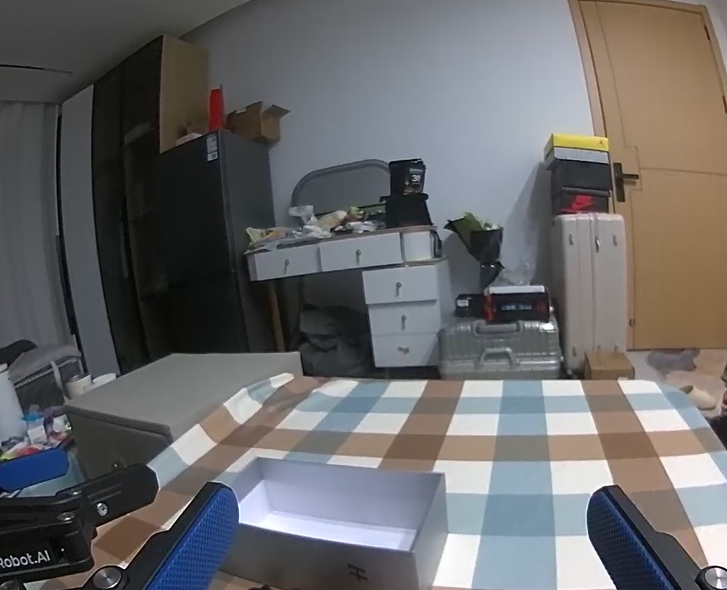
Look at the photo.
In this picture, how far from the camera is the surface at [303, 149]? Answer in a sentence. The surface at [303, 149] sits about 2.41 metres away.
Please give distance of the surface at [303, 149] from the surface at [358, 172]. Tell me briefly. About 0.42 metres.
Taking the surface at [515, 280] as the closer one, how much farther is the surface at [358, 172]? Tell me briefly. Estimated 0.48 metres.
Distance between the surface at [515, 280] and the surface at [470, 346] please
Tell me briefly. About 0.44 metres.
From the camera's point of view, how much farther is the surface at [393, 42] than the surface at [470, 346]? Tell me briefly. Close to 0.60 metres.
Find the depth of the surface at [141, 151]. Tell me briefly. 2.33 metres from the camera.
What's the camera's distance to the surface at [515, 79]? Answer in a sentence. It's roughly 1.95 metres from the lens.
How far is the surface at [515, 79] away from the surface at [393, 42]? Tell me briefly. Looks like 0.73 metres.
